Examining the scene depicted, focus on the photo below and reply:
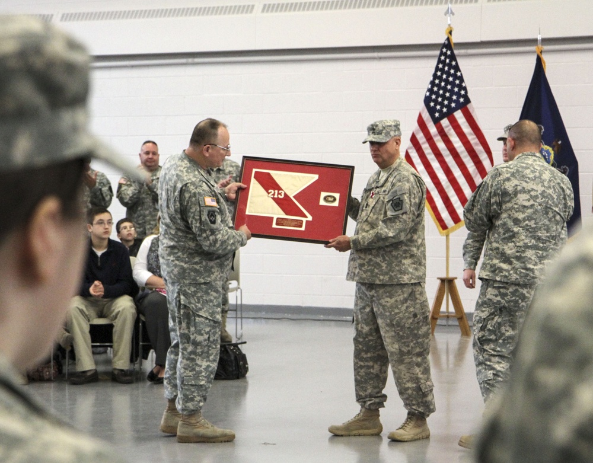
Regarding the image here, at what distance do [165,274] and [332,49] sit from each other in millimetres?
9256

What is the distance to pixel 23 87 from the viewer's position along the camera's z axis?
1041 millimetres

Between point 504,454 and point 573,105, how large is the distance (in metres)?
15.0

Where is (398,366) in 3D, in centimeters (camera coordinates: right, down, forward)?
(51, 68, 792)

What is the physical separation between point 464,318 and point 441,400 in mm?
5456

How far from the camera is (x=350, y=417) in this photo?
8.86m

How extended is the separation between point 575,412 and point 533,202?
6.95 m

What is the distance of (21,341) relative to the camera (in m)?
1.16

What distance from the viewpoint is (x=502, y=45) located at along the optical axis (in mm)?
15915

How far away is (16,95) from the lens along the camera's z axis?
3.39ft

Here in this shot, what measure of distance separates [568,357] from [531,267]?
691 centimetres

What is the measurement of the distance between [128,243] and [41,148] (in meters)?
12.6

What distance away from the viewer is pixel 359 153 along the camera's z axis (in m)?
16.8

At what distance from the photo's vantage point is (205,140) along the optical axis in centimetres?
787

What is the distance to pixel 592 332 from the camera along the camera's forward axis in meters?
0.83

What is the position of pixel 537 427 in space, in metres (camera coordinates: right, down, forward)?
(0.13, 0.11, 0.85)

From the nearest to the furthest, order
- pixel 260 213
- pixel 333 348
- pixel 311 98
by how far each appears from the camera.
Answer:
pixel 260 213 → pixel 333 348 → pixel 311 98

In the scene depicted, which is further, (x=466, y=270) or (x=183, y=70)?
(x=183, y=70)

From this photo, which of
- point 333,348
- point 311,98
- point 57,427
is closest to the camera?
point 57,427

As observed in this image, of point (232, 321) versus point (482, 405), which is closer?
point (482, 405)

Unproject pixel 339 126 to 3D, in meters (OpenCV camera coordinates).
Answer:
(0.46, -1.13, 16.96)

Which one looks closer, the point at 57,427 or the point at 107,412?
the point at 57,427

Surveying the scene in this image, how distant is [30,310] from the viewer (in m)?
1.16
